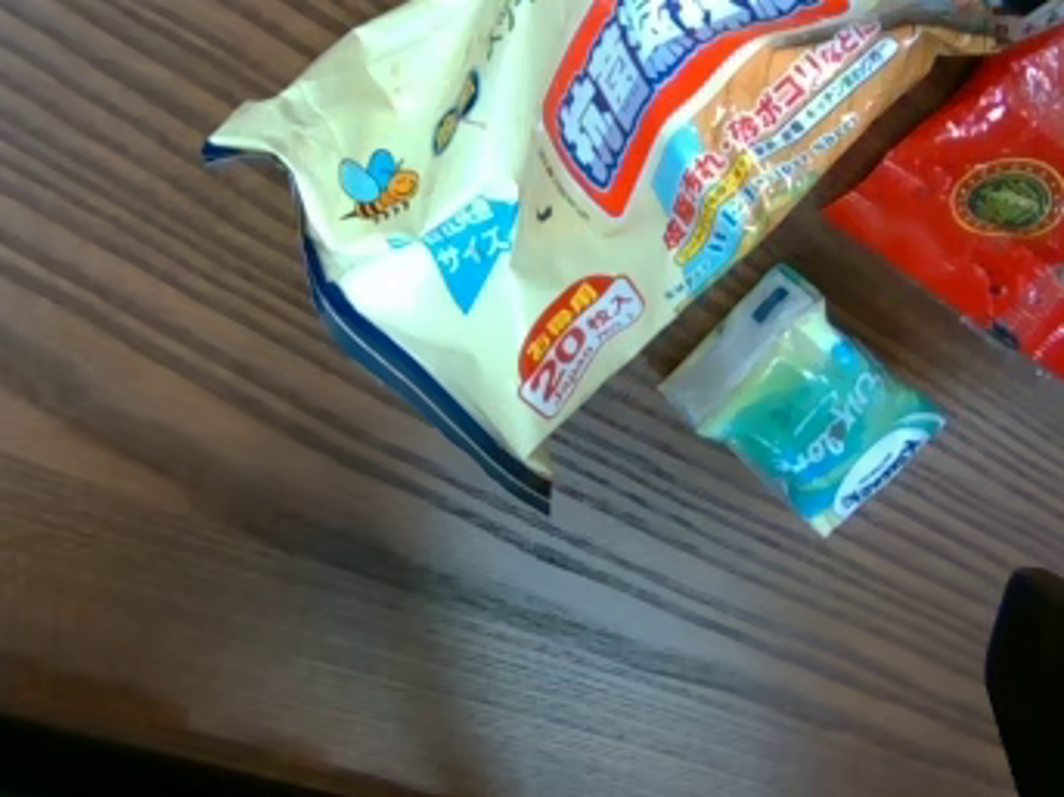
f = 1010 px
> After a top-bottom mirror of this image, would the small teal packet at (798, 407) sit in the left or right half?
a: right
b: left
a
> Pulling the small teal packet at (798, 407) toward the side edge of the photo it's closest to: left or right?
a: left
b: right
b
